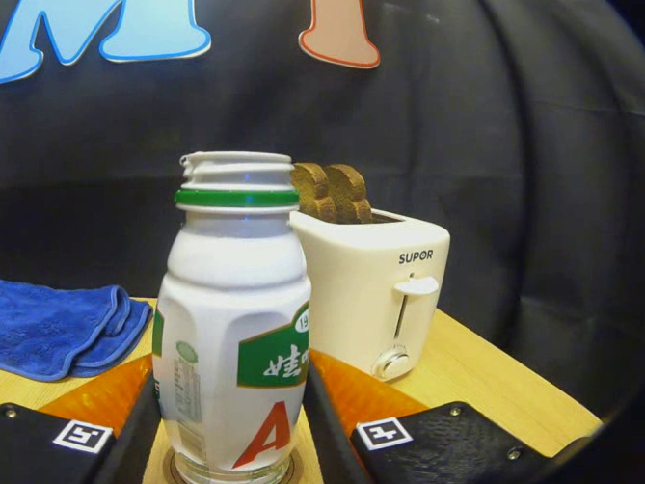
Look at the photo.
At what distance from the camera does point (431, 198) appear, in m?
It's about 0.509 metres away.

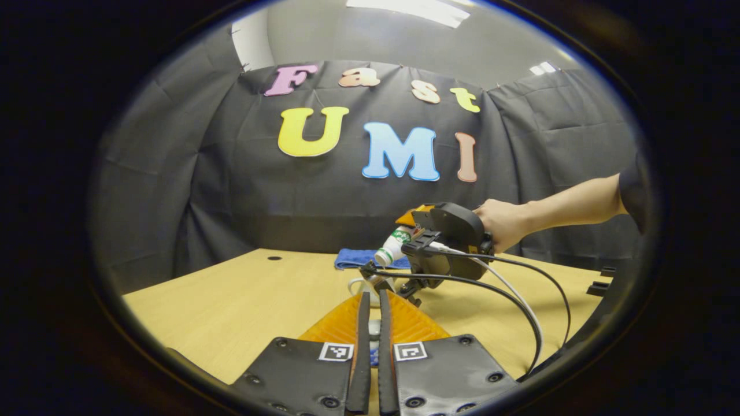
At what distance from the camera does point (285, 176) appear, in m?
It's about 0.752 metres away.

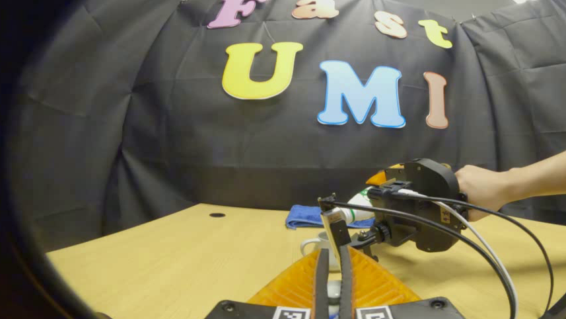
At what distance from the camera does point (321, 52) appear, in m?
It's about 0.850 metres away.

